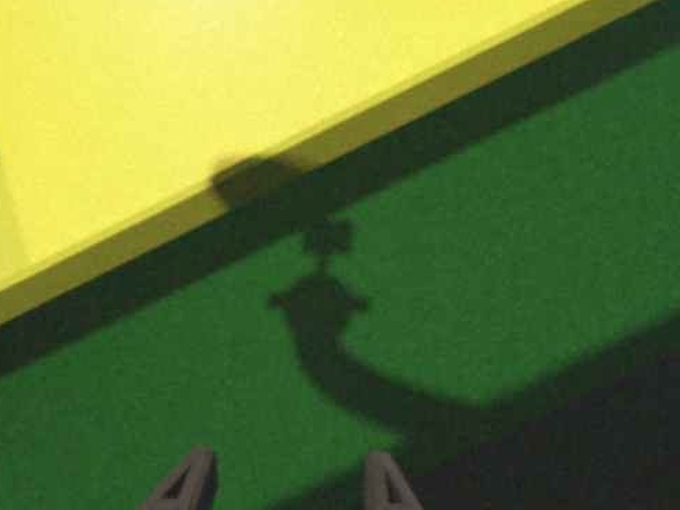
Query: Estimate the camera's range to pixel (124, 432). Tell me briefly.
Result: Somewhere near 788mm.
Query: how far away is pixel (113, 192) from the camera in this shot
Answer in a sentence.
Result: I'd estimate 133mm.
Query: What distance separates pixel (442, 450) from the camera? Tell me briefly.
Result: 738mm, roughly.
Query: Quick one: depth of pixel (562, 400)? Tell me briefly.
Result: Roughly 730mm from the viewpoint.
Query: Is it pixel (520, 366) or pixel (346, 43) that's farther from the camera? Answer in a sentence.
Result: Pixel (520, 366) sits farther back.
